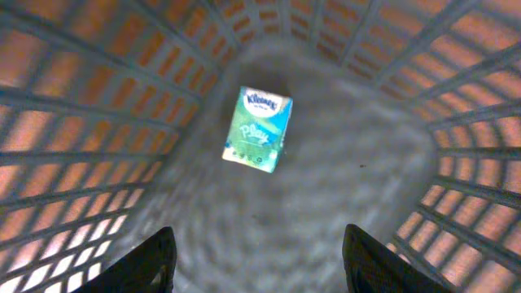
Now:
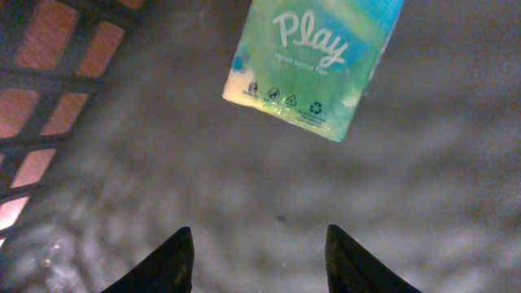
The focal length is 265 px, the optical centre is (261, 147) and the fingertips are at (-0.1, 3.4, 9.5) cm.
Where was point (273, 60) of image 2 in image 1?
[240, 142]
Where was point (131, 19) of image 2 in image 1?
[182, 131]
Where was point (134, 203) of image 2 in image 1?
[180, 218]
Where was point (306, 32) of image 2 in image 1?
[252, 131]
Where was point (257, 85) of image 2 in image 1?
[236, 152]
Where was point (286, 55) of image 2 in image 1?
[245, 140]
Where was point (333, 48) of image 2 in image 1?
[263, 136]
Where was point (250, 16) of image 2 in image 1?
[231, 127]
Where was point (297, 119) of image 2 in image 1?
[252, 164]
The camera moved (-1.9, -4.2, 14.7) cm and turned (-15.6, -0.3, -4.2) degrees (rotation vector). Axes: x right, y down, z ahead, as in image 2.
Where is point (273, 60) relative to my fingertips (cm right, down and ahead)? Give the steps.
In image 1: (240, 142)
Lens distortion: small
Without the rotation = (240, 142) rotated by (15.6, 0.3, 4.2) degrees = (244, 66)
Disparity in x = 244 − 273 = -29 px
Pixels from centre = 244 − 261 = -17 px
Depth = (focal length × move right − pixels from centre × move ahead) / disparity = (265 × (-1.9) − (-17) × 14.7) / (-29) = (-503.5 − (-249.9)) / (-29) = -253.6 / (-29) = 8.7 cm
Right of the camera = (x − centre x) × depth / focal length = (273 − 261) × 8.7 / 265 = 0.4 cm
Down from the camera = (y − centre y) × depth / focal length = (60 − 147) × 8.7 / 265 = -2.9 cm
Offset = (right, down, depth) − fingertips = (0.4, -2.9, 8.7) − (-0.1, 3.4, 9.5) = (0.5, -6.3, -0.8) cm
Would closing now pinch that exact spot? no
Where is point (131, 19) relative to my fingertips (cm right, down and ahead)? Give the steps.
In image 1: (182, 131)
Lens distortion: small
Without the rotation = (182, 131) rotated by (15.6, 0.3, 4.2) degrees = (183, 49)
Disparity in x = 183 − 131 = 52 px
Pixels from centre = 183 − 261 = -78 px
Depth = (focal length × move right − pixels from centre × move ahead) / disparity = (265 × (-1.9) − (-78) × 14.7) / 52 = (-503.5 − (-1146.6)) / 52 = 643.1 / 52 = 12.4 cm
Right of the camera = (x − centre x) × depth / focal length = (131 − 261) × 12.4 / 265 = -6.1 cm
Down from the camera = (y − centre y) × depth / focal length = (19 − 147) × 12.4 / 265 = -6.0 cm
Offset = (right, down, depth) − fingertips = (-6.1, -6.0, 12.4) − (-0.1, 3.4, 9.5) = (-6.0, -9.4, 2.9) cm
Would closing now pinch that exact spot? no
